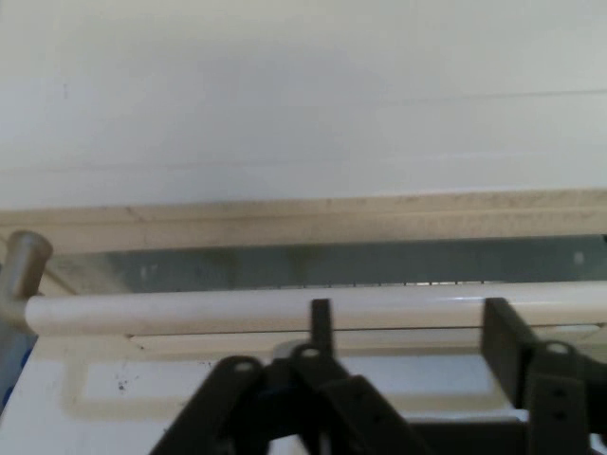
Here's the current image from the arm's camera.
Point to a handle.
[191, 311]
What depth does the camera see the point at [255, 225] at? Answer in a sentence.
Measured from the camera, the point at [255, 225] is 0.302 m away.
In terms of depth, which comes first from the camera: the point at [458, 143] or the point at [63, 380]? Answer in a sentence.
Between the point at [458, 143] and the point at [63, 380], the lens is nearest to the point at [458, 143].
